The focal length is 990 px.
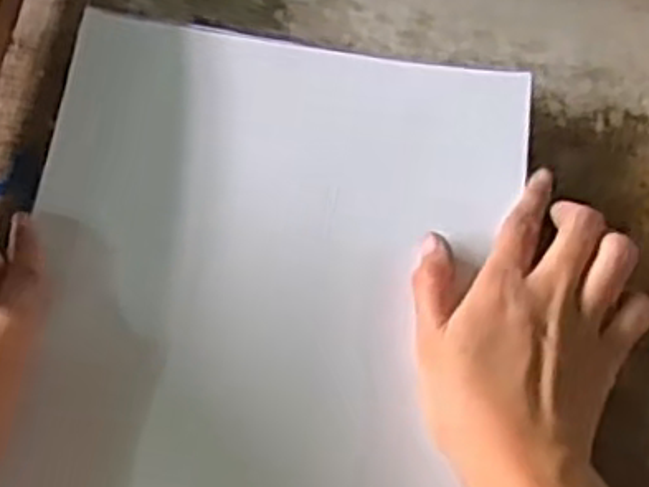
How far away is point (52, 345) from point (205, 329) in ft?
0.212

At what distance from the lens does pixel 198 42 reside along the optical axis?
0.481 meters

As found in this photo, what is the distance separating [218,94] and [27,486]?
0.201m

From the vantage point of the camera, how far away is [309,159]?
0.464 meters

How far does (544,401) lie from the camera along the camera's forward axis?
0.397 m

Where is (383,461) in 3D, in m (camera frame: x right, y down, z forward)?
(0.023, 0.088, 0.405)

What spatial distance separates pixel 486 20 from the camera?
1.784 feet

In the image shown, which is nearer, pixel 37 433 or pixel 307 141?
pixel 37 433

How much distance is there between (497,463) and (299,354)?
0.093 m

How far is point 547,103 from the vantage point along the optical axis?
1.700ft

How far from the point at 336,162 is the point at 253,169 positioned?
39 millimetres

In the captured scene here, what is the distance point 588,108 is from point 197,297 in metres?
0.230

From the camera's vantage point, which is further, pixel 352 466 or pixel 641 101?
pixel 641 101

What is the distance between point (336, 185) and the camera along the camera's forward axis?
0.460m

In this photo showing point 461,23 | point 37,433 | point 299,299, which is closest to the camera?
point 37,433

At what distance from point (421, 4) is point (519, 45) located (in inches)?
2.22

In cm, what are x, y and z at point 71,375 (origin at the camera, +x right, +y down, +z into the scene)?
(-10.4, 5.5, 40.2)

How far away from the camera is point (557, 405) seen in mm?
398

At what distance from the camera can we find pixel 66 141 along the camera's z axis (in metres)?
0.452

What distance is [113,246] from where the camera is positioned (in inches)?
16.98

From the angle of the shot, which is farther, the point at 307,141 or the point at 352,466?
the point at 307,141

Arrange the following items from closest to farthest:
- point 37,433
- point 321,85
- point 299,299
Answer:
point 37,433
point 299,299
point 321,85

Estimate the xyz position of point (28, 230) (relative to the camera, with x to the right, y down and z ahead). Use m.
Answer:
(-0.129, -0.006, 0.424)
